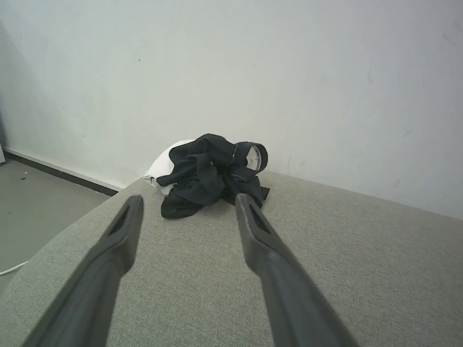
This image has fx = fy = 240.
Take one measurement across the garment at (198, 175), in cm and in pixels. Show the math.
True size ≈ 19.1 cm
Edge pixels: (156, 181), (266, 166)
Apparent size = √((266 − 156)² + (181 − 166)²) = 111 px
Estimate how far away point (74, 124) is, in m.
1.017
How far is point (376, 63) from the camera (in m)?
0.519
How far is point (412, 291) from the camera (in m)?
0.259
